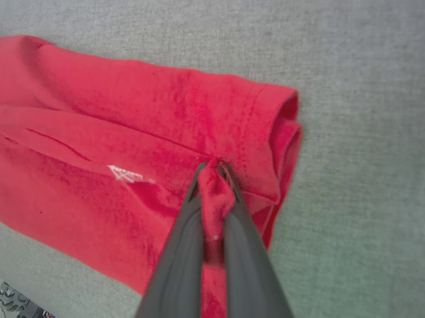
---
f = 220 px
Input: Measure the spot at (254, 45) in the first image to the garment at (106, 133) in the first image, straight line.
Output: 4 in
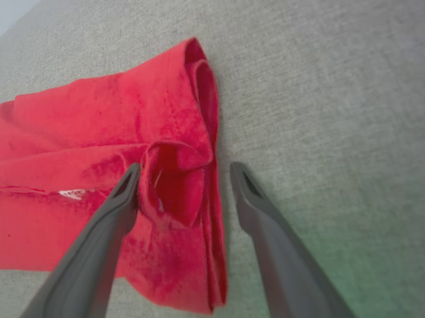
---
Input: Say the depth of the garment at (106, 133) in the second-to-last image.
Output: 5 in
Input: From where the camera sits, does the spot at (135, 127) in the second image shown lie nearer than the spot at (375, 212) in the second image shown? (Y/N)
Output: N
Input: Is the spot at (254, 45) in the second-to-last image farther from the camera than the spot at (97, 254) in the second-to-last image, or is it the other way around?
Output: The spot at (97, 254) in the second-to-last image
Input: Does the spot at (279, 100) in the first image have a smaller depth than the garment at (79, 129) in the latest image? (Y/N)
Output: Y
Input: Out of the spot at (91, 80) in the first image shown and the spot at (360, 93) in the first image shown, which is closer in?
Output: The spot at (360, 93) in the first image shown
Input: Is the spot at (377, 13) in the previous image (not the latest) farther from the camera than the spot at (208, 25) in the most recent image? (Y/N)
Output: N
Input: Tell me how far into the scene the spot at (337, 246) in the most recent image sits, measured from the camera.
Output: 3 in
